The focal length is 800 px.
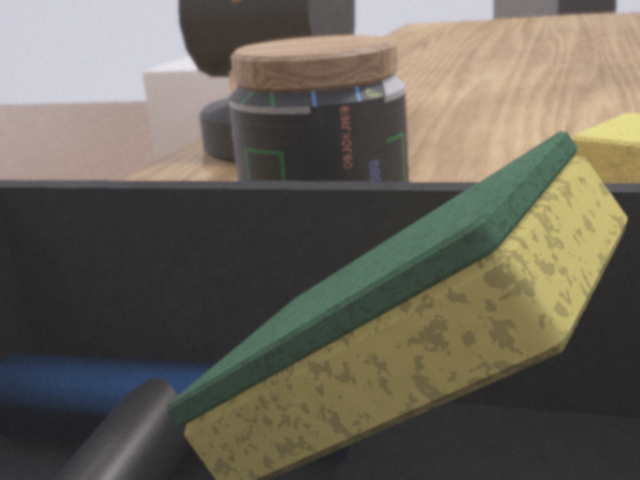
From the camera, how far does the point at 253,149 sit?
343 millimetres

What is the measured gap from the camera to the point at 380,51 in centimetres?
33.4

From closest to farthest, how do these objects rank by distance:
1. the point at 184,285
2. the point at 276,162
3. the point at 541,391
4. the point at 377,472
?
the point at 377,472 → the point at 541,391 → the point at 184,285 → the point at 276,162

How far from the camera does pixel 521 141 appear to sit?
601mm

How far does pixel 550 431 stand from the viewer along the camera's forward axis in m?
0.243

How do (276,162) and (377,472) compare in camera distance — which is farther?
(276,162)

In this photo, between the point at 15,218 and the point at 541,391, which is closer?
the point at 541,391

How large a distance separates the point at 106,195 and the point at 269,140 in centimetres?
8.6

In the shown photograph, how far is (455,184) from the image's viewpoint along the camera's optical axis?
243mm

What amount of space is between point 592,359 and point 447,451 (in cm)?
5.2

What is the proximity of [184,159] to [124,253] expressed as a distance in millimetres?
358

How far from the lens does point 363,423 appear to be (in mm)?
157

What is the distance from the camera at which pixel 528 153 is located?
17.7 cm

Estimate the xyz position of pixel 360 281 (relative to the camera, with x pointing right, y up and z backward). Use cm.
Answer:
(0.8, -0.8, -16.0)

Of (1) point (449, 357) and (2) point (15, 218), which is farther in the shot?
(2) point (15, 218)

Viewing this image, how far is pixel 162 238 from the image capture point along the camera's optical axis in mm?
271

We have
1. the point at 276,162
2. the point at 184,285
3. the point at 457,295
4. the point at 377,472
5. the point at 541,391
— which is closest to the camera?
the point at 457,295

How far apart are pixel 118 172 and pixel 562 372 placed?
3335 mm

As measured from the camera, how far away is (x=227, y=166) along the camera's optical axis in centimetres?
59.5

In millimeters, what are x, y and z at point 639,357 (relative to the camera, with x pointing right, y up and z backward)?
(95, -35, -239)

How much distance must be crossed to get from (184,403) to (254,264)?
0.089m

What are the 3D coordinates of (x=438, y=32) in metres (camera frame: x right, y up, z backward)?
(0.202, 0.354, -1.372)

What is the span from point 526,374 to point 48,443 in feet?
0.502
